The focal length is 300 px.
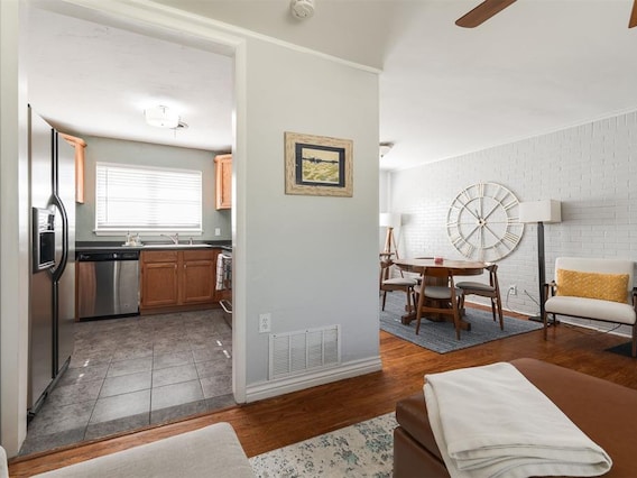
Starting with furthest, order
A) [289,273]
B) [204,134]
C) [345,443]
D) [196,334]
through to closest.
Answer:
[204,134] → [196,334] → [289,273] → [345,443]

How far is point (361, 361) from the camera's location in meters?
2.43

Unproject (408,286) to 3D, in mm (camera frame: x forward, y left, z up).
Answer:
(3969, -1184, -628)

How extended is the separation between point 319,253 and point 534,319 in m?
3.48

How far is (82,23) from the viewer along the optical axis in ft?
6.59

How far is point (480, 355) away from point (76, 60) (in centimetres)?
436

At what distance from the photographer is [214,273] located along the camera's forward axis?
14.8ft

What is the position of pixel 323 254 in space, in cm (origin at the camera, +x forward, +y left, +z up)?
(229, -4, -12)

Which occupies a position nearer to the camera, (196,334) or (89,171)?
(196,334)

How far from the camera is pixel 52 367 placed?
204 centimetres

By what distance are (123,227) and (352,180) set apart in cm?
390

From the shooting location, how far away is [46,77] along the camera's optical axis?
2671 millimetres

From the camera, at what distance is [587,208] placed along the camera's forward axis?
12.2ft

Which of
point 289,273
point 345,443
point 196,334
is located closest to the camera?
point 345,443

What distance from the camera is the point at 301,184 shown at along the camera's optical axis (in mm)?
2199

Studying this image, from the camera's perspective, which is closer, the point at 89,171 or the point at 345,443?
the point at 345,443

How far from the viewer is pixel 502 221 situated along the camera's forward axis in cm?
452

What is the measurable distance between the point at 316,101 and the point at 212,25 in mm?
822

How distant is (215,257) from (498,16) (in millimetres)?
4167

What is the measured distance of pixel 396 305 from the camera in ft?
15.4

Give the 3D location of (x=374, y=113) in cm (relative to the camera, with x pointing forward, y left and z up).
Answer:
(251, -46, 104)

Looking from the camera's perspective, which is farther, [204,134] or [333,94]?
[204,134]

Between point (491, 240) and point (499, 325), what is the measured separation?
1481 mm
